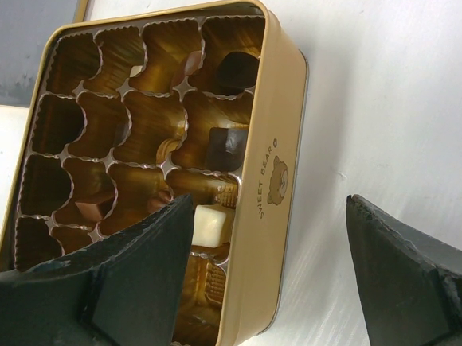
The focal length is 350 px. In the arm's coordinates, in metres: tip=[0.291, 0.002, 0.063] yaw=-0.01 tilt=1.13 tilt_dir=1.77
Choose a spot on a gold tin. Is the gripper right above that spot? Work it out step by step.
Gold tin: at (89, 161)
Spot straight below the gripper: (309, 209)
Offset right in the image ≈ -0.132 m
Offset up in the image ≈ 0.031 m
Image right, in the arm's axes = (cos(yaw), sin(yaw)) = (cos(-0.01), sin(-0.01)) = (1.000, -0.010)
Image up, in the arm's axes = (-sin(yaw), cos(yaw)) = (0.010, 1.000)
Move = offset right * image right + offset up * image up = -0.132 * (1.000, -0.010) + 0.031 * (0.010, 1.000) = (-0.132, 0.032) m
New position = tip + move = (0.291, 0.002) + (-0.132, 0.032) = (0.159, 0.034) m
Length of the move = sqrt((-0.132)^2 + 0.032^2) = 0.136 m
Lined up (within 0.02 m)? 0.136 >= 0.02, so no
